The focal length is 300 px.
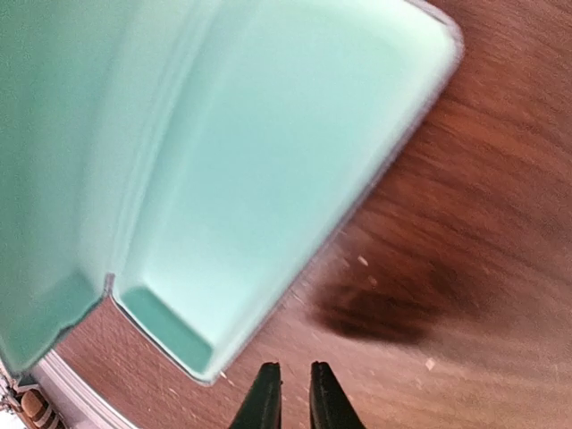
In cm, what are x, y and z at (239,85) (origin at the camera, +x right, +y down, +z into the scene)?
(-1.7, -4.2, 9.3)

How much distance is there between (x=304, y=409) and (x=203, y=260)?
87mm

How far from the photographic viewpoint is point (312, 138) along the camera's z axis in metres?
0.09

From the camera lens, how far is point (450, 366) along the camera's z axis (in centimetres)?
9.2

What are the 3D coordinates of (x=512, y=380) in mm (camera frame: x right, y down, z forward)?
(87, 66, 84)

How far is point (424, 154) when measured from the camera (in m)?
0.08

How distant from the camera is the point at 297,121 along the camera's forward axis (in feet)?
0.29

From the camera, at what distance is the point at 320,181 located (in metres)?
0.09

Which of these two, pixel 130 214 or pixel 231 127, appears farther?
pixel 130 214

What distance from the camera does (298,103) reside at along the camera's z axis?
0.09 metres

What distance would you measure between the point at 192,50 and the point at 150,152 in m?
0.04

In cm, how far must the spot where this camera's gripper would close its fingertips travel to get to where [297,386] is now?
3.8

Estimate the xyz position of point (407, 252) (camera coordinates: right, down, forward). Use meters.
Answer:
(0.036, 0.012, 0.088)

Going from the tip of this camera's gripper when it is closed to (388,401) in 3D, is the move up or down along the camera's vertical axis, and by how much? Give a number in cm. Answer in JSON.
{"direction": "down", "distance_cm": 2.5}

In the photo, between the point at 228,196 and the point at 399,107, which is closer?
the point at 399,107

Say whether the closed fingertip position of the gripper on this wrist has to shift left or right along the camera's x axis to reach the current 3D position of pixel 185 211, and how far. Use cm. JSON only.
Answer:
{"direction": "left", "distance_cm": 4.3}

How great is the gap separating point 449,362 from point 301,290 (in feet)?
0.21

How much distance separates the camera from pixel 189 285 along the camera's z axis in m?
0.13

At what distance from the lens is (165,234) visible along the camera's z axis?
0.404 ft

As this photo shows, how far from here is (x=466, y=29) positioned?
64 millimetres

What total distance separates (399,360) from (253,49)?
120mm

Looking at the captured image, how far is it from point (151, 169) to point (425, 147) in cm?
10.3

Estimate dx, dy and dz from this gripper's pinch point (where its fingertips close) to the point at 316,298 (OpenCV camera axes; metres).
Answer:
(0.008, -0.024, 0.012)

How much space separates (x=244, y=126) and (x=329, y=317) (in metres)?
0.07

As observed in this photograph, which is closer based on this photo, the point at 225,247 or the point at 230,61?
the point at 230,61
